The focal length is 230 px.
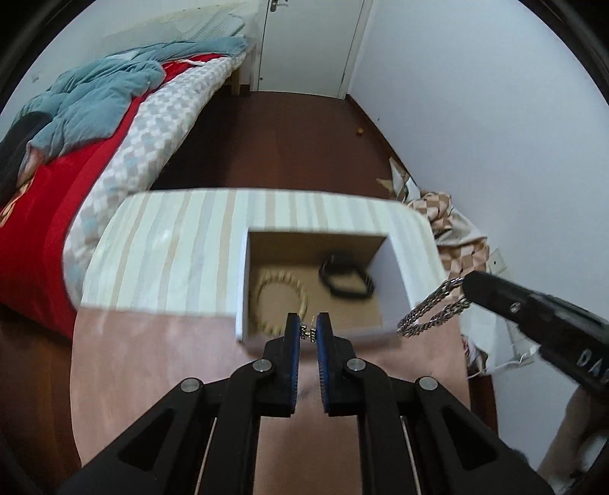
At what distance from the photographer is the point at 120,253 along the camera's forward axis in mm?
273

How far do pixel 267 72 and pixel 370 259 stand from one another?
2.211 meters

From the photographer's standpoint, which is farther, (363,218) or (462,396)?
(363,218)

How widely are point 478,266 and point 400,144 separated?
0.963 m

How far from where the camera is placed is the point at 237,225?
337 mm

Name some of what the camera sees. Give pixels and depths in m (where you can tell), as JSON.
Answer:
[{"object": "silver chain", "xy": [433, 309]}, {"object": "pale beaded bracelet", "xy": [279, 297]}, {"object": "striped cloth", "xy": [171, 246], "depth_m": 0.298}, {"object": "open white box", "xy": [396, 274], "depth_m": 0.263}, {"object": "black band", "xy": [344, 279]}, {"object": "bed", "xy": [77, 152]}]

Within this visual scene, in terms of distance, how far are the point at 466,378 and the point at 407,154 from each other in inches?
50.55

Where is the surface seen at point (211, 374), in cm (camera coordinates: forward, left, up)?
(22.3, 10.6, -13.0)

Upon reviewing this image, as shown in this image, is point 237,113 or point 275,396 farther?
point 237,113

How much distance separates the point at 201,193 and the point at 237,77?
6.381ft

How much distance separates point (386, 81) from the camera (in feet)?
4.066

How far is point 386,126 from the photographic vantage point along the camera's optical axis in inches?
54.75

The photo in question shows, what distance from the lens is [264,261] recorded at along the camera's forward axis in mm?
300

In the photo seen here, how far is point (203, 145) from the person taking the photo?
1163 mm

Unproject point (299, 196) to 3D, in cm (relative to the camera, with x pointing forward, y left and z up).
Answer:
(39.2, 1.2, 10.6)

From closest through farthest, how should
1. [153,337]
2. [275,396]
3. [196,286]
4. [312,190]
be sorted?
[275,396], [153,337], [196,286], [312,190]

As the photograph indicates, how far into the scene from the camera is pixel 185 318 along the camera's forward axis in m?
0.251

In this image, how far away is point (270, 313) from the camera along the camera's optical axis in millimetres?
274
